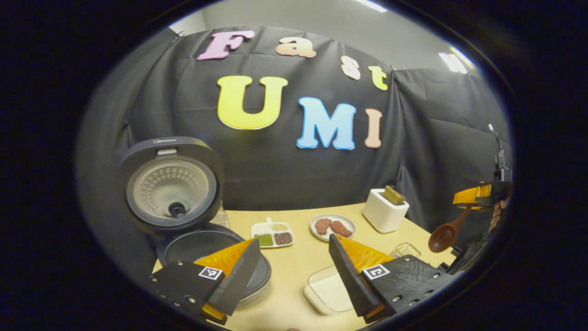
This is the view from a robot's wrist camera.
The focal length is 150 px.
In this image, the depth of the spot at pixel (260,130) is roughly 28 inches.
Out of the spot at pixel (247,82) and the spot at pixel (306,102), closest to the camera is the spot at pixel (247,82).
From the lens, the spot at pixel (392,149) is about 39 inches away.
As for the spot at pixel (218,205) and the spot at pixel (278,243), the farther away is the spot at pixel (278,243).
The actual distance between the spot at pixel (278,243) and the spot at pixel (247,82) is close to 35 inches.
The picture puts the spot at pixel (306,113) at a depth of 30 inches.
